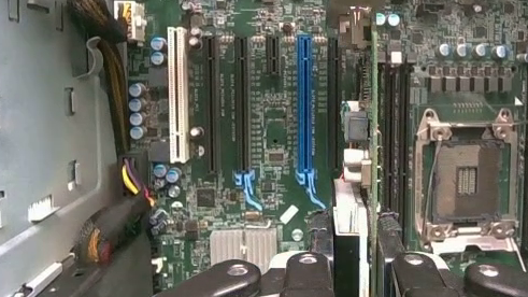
* **gripper opening for the bare CPU socket at (465, 175):** 2 inches.
* **the bare CPU socket at (465, 175) z distance from camera:** 12 inches.
